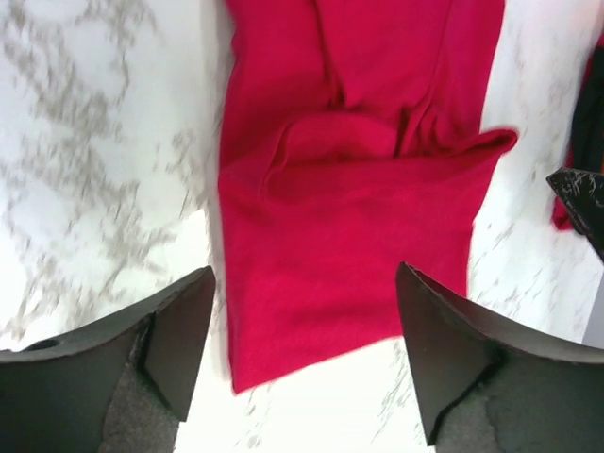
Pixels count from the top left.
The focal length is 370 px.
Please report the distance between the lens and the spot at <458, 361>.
Maybe 8.8 cm.

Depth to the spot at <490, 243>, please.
It's 37.4 cm away.

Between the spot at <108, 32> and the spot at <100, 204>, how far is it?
About 7.8 cm apart.

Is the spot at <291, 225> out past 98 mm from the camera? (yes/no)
yes

